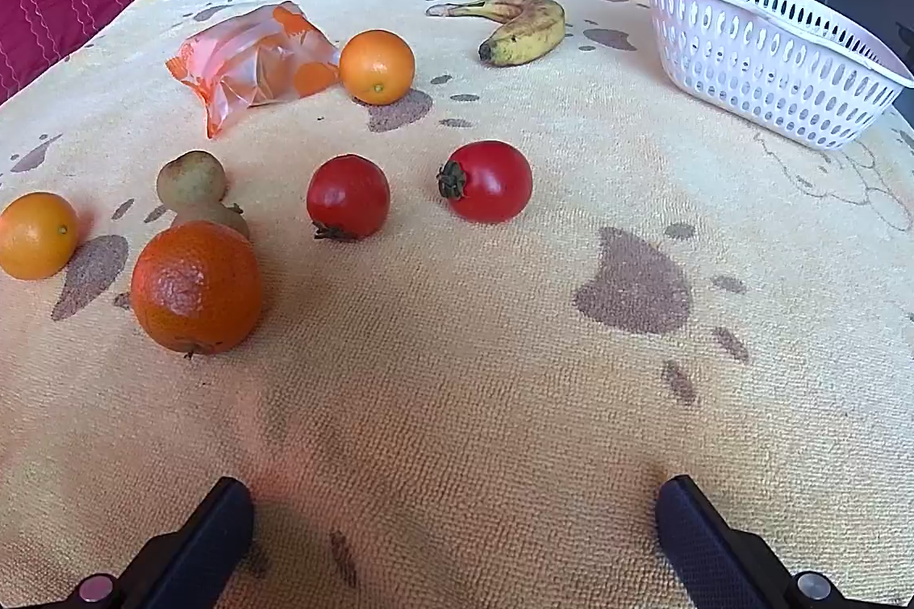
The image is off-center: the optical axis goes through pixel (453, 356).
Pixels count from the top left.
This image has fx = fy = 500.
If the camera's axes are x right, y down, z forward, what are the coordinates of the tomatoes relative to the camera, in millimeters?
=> -32, -46, 149
